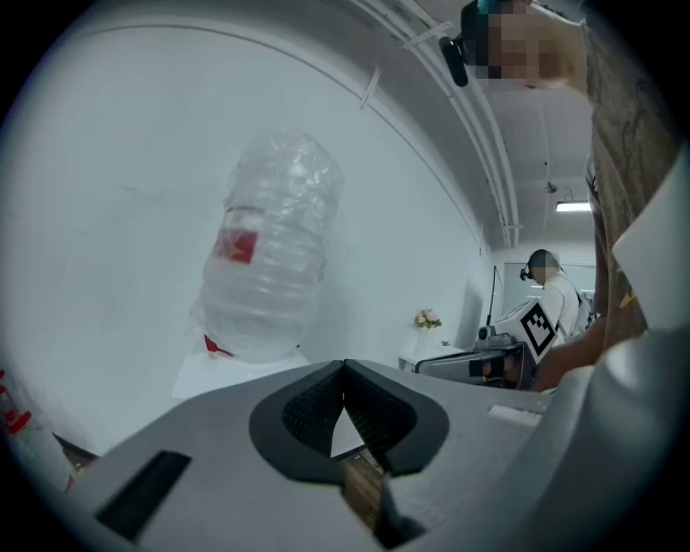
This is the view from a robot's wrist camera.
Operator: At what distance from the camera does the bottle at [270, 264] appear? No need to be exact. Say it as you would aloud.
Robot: twenty-seven centimetres
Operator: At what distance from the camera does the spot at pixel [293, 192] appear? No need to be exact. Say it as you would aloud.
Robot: twenty-seven centimetres
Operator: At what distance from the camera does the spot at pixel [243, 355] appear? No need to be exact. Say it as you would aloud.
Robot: twenty-eight centimetres
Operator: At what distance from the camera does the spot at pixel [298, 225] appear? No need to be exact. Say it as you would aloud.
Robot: twenty-nine centimetres
